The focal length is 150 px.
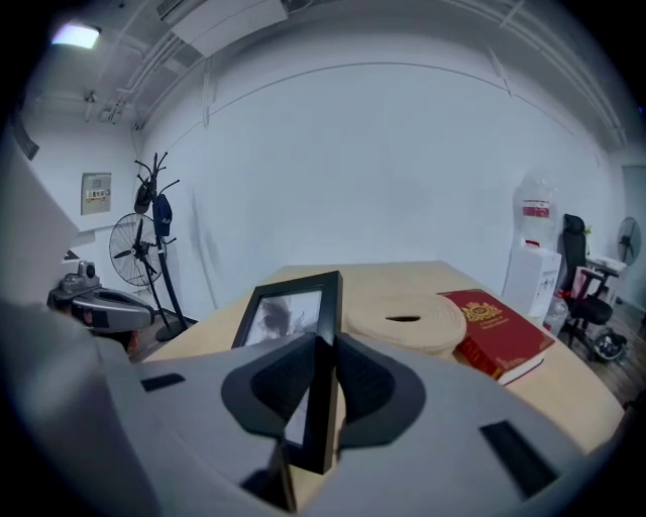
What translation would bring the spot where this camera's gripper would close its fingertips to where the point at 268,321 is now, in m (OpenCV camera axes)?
(-0.049, 0.008, 0.031)

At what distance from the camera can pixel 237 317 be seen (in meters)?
0.42

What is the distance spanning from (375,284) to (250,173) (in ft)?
3.46

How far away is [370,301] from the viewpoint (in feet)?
0.99

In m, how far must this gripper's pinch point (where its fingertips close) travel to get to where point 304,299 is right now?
0.04

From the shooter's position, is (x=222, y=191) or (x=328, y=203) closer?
(x=328, y=203)

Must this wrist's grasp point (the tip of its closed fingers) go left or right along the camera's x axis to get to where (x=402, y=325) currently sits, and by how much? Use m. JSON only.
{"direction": "right", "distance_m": 0.131}

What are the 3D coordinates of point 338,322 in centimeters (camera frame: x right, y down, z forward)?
(1.0, 5.1, 11.8)

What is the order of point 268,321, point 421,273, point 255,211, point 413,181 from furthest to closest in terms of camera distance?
1. point 255,211
2. point 413,181
3. point 421,273
4. point 268,321

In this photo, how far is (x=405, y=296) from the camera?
0.31m

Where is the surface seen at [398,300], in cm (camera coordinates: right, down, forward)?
(15.1, 8.7, 29.6)

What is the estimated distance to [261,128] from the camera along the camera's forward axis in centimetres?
82.1

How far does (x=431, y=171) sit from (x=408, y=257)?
0.53 m

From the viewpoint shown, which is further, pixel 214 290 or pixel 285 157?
pixel 214 290

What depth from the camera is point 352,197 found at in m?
0.83

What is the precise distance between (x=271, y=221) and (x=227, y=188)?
0.47 meters

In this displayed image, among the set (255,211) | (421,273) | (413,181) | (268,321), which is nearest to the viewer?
(268,321)

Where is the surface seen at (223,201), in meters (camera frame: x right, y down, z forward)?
(-0.794, -0.447, 1.006)

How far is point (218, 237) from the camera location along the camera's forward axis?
1.09m

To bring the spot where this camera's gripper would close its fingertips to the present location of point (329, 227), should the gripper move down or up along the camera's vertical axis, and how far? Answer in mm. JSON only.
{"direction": "up", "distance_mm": 241}

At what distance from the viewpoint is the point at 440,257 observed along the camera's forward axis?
80.0 centimetres

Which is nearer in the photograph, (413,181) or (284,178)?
(413,181)

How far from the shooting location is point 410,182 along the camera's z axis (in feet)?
2.44

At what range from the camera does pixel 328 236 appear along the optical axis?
2.994 feet

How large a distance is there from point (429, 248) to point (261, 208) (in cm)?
109.5

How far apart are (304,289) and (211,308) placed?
5.705 ft

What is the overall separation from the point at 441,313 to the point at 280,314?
269 millimetres
